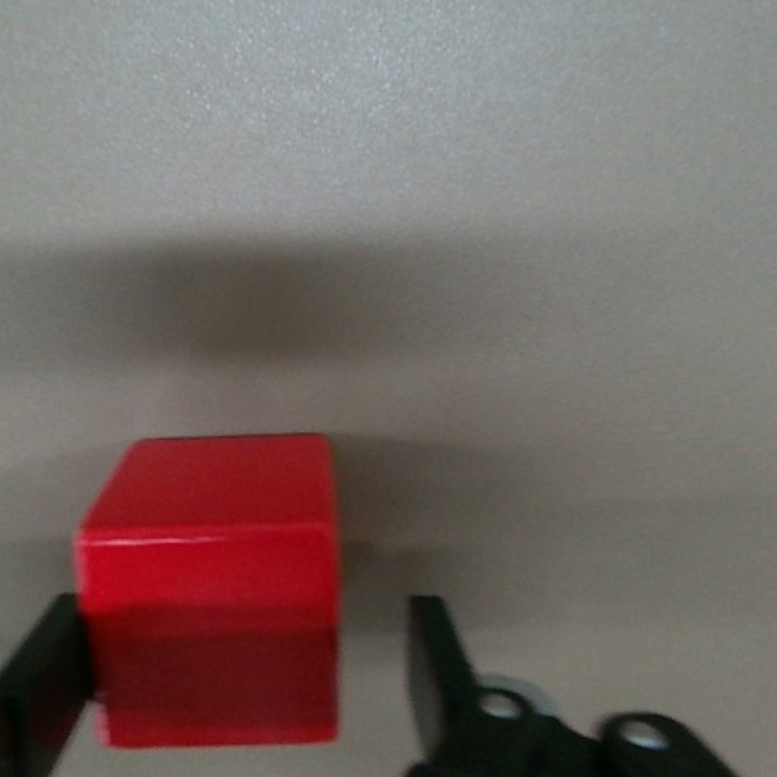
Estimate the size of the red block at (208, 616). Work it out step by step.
Actual span ≈ 6.5 cm
Edge pixels: (203, 438), (213, 744)
Span in pixels = sqrt((213 - 203)^2 + (744 - 438)^2) = 306 px
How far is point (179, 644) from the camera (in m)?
0.137
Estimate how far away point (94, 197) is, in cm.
16.8
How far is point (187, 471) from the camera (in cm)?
16.0
